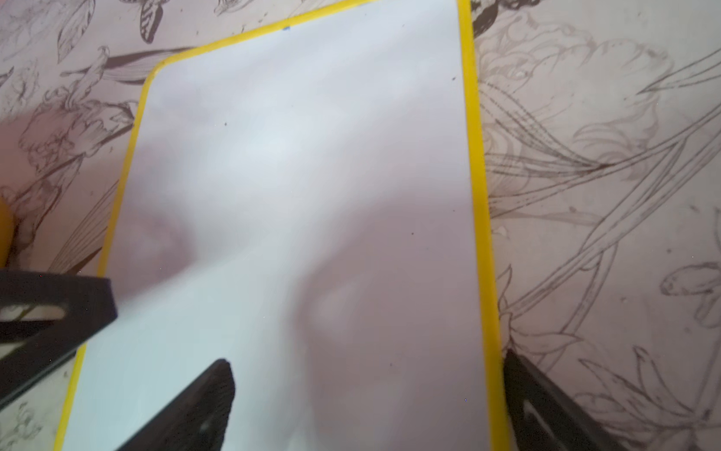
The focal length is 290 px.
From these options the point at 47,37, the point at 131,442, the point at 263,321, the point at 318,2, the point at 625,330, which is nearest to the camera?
the point at 131,442

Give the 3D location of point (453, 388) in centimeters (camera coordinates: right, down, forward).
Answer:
(3.3, 5.3, 10.4)

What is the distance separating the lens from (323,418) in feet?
0.39

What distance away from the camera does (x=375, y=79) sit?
14.2cm

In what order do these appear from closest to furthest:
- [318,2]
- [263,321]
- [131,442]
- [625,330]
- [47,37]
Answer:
1. [131,442]
2. [625,330]
3. [263,321]
4. [318,2]
5. [47,37]

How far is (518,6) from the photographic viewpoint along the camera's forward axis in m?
0.12

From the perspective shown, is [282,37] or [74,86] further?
[74,86]

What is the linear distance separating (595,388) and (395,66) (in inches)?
5.55

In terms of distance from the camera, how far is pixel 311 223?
0.14 meters

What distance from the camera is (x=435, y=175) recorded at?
12.2 cm

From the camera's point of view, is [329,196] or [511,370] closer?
[511,370]

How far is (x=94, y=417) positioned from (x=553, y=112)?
10.01 inches

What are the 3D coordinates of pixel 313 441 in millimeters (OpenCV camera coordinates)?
(-18, 77, 117)

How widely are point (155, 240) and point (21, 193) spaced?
16.4 centimetres

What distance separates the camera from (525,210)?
0.353 ft

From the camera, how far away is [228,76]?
180 millimetres

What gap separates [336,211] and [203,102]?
4.71 inches

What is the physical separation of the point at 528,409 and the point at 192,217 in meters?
0.17

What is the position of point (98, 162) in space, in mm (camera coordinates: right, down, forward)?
(-184, -42, 207)

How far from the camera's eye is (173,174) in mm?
177

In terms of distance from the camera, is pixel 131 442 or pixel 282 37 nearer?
pixel 131 442

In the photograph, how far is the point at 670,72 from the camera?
10.0 cm

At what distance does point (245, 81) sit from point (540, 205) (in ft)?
0.55
